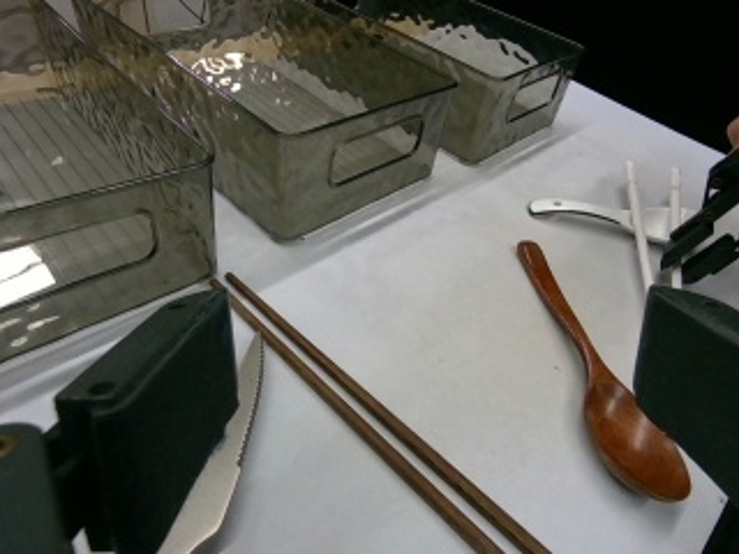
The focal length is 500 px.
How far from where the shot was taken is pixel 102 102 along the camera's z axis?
332 millimetres

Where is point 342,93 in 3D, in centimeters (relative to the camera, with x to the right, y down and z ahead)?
(-2.2, -15.8, 43.4)

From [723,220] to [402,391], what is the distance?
1.135 ft

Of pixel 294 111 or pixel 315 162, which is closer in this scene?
pixel 315 162

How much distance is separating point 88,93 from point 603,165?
422 mm

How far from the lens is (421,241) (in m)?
0.338

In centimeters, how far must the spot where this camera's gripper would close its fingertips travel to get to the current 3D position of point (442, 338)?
17.1

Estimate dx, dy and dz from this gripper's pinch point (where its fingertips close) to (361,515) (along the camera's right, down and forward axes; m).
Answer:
(-0.019, 0.091, 0.093)

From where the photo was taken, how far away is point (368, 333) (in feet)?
0.905

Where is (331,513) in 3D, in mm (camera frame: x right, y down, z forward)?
(-15, 97, 206)

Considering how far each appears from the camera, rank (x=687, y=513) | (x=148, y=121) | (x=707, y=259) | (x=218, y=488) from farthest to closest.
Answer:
1. (x=707, y=259)
2. (x=148, y=121)
3. (x=687, y=513)
4. (x=218, y=488)

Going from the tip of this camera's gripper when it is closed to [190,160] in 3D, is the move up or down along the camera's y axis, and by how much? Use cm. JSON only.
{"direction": "up", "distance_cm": 6.7}

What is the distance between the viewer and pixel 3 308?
0.214 metres

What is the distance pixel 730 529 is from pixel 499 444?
11.2cm

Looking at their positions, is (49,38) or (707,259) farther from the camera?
(49,38)

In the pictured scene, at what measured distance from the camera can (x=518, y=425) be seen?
0.808 ft

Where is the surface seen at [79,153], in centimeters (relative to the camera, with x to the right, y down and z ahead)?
(-19.7, -8.4, 35.1)

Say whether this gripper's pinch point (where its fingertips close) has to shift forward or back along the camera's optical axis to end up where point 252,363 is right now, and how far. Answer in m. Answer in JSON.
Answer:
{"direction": "forward", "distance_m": 0.129}

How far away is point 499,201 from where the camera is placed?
38.6cm

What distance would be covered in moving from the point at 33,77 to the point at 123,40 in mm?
98

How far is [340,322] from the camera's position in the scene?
0.278 m

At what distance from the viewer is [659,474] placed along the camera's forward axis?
0.214 m

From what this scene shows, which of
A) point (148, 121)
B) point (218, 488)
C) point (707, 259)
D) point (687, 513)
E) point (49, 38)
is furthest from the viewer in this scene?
point (49, 38)

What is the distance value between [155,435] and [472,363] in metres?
0.219

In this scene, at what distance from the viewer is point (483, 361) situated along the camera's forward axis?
0.272 meters

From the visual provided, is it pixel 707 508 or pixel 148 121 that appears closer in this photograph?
pixel 707 508

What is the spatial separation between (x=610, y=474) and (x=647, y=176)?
1.053 ft
